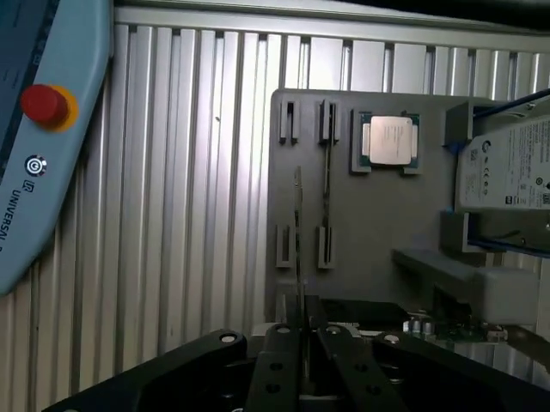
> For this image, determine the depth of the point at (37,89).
Around 0.256m
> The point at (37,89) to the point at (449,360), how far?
Around 0.312m
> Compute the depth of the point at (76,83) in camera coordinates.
Around 0.273m
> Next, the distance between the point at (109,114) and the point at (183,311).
Around 0.196m
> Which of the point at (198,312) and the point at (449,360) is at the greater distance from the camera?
The point at (198,312)
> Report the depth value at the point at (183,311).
Around 0.317m
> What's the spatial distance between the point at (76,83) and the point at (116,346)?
Around 0.236m
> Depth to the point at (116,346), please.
Around 0.316m
